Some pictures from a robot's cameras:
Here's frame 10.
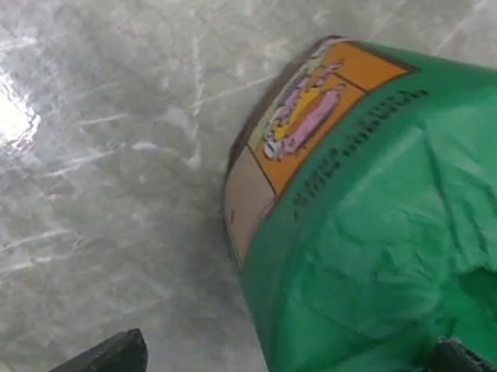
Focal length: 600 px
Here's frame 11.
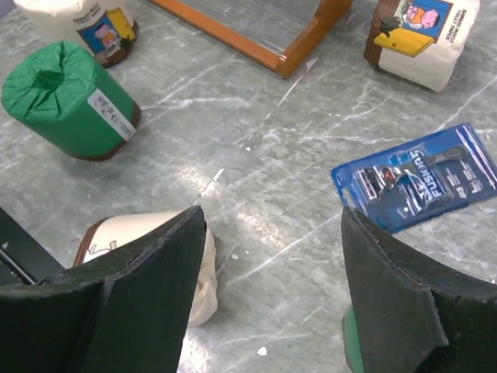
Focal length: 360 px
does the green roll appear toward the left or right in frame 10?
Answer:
Right
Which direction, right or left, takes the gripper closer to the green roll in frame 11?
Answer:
Left
